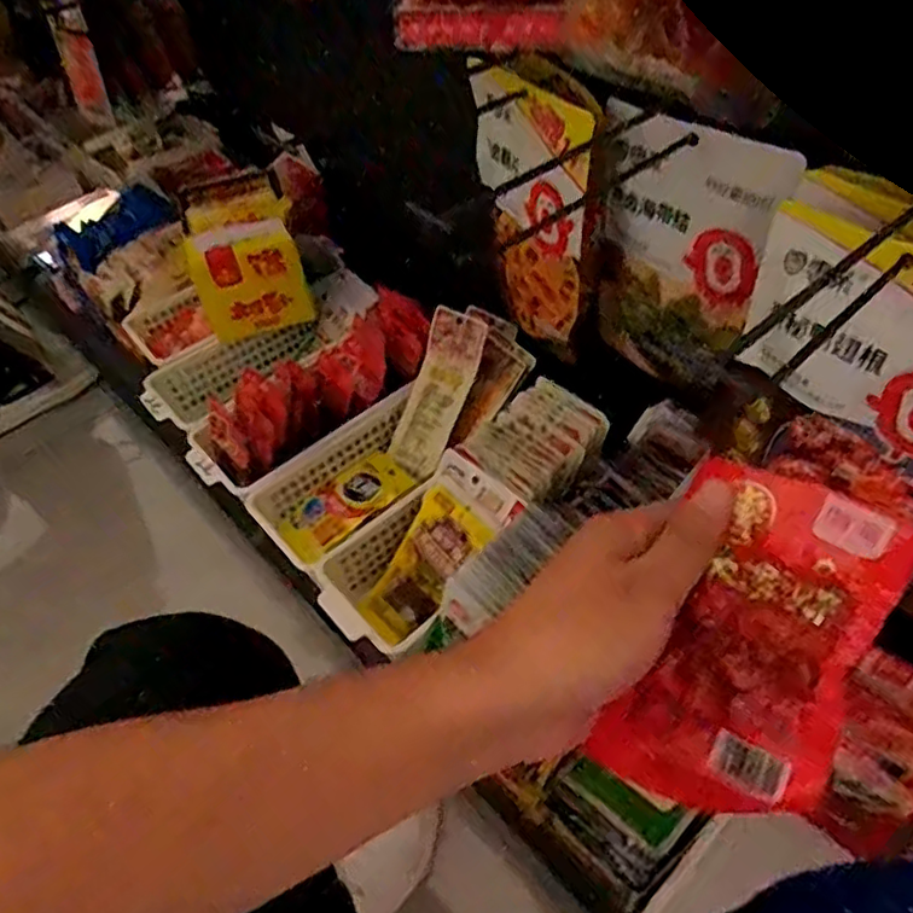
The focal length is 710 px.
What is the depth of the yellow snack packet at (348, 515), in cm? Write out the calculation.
Opposite edges: (289, 547), (399, 463)
Physical size: about 14.8 cm
Size in pixels = sqrt((399 - 289)^2 + (547 - 463)^2) = 138 px
Distance from the camera = focal length * physical size / size in pixels = 710 * 14.8 / 138 = 76.1 cm
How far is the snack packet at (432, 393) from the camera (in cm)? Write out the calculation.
Opposite edges: (467, 314), (411, 477)
Physical size: about 19.0 cm
Size in pixels = sqrt((467 - 411)^2 + (477 - 314)^2) = 172 px
Distance from the camera = focal length * physical size / size in pixels = 710 * 19.0 / 172 = 78.4 cm
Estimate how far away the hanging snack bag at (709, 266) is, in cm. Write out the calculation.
Opposite edges: (724, 131), (635, 365)
Physical size: about 20.8 cm
Size in pixels = sqrt((724 - 635)^2 + (365 - 131)^2) = 250 px
Distance from the camera = focal length * physical size / size in pixels = 710 * 20.8 / 250 = 59.1 cm
